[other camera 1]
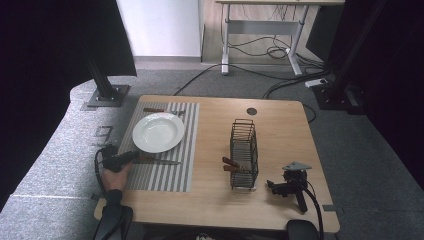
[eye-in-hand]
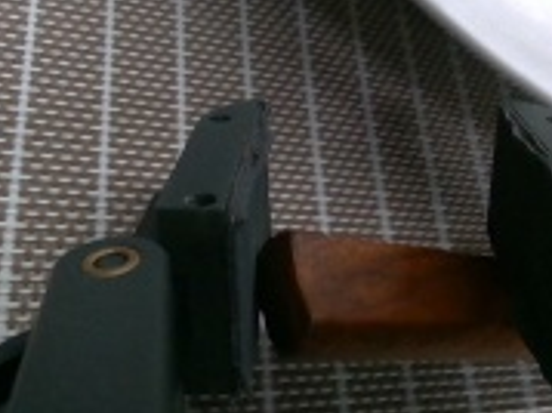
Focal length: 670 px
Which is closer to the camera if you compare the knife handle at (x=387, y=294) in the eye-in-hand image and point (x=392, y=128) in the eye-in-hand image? The knife handle at (x=387, y=294) in the eye-in-hand image.
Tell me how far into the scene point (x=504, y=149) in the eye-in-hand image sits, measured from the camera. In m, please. 0.097 metres.
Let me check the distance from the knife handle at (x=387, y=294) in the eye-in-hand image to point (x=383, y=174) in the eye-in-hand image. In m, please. 0.045 metres.
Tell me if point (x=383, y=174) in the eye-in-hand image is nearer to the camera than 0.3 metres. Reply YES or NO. YES.
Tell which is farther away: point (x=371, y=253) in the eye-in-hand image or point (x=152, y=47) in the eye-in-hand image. Point (x=152, y=47) in the eye-in-hand image.
